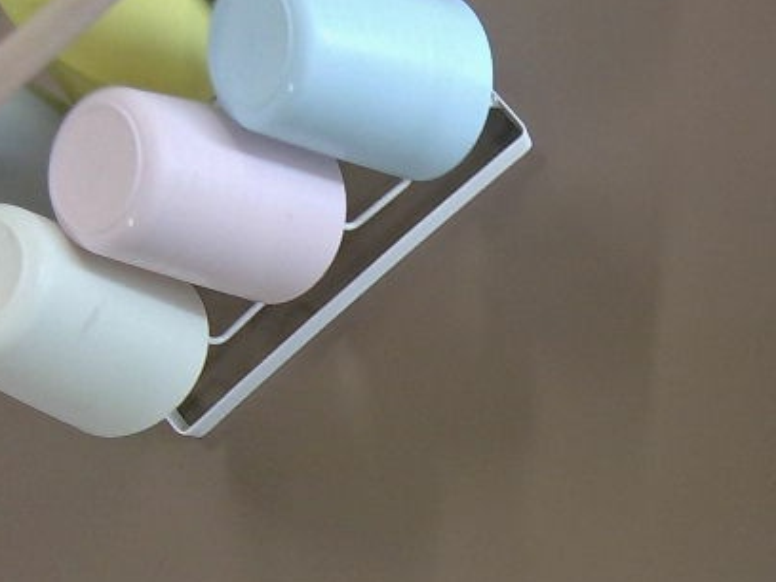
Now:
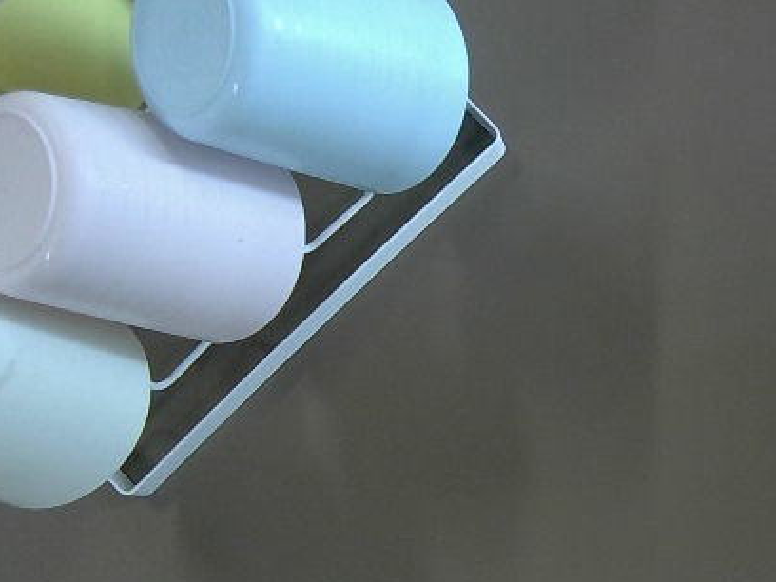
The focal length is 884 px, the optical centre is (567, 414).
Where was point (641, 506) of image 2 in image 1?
[635, 468]
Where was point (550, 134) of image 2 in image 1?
[571, 130]
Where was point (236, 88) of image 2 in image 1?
[291, 88]
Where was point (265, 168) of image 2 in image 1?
[313, 154]
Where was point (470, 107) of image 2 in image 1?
[500, 106]
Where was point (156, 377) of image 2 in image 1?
[214, 332]
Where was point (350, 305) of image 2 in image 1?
[386, 278]
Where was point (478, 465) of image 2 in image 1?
[492, 424]
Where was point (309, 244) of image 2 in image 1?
[350, 222]
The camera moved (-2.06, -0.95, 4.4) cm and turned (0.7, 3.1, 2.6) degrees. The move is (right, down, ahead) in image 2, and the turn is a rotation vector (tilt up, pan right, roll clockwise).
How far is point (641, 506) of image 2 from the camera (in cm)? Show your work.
Match in image 1: (635, 468)
Lens distortion: small
Without the rotation = (635, 468) rotated by (-0.7, -3.1, -2.6) degrees = (590, 477)
Shift in x = 590 - 641 = -51 px
Pixels from centre = 590 - 567 = 23 px
Depth = (focal length × move right - pixels from centre × move ahead) / shift = (884 × (-2.06) - 23 × 4.4) / (-51) = (-1821.04 - 101.2) / (-51) = -1922.24 / (-51) = 37.7 cm
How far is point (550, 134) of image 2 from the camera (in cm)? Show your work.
Match in image 1: (571, 130)
Lens distortion: small
Without the rotation = (571, 130) rotated by (-0.7, -3.1, -2.6) degrees = (511, 143)
Shift in x = 511 - 550 = -39 px
Pixels from centre = 511 - 567 = -56 px
Depth = (focal length × move right - pixels from centre × move ahead) / shift = (884 × (-2.06) - (-56) × 4.4) / (-39) = (-1821.04 - (-246.4)) / (-39) = -1574.64 / (-39) = 40.4 cm
